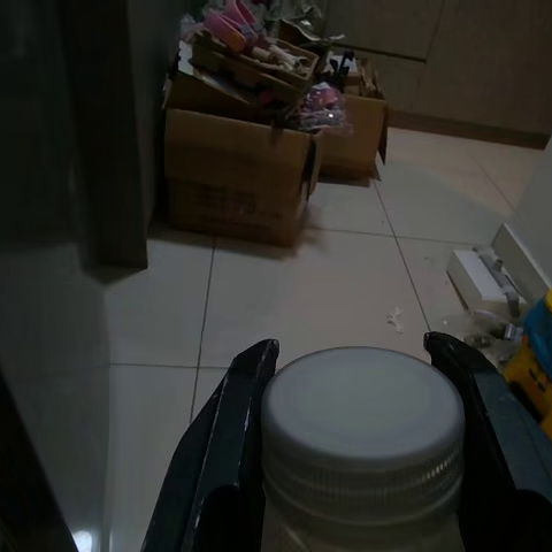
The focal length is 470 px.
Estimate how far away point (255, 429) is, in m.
0.075
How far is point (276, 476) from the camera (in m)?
0.074
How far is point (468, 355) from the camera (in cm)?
9.2
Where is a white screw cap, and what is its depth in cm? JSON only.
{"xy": [360, 420], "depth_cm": 7.4}
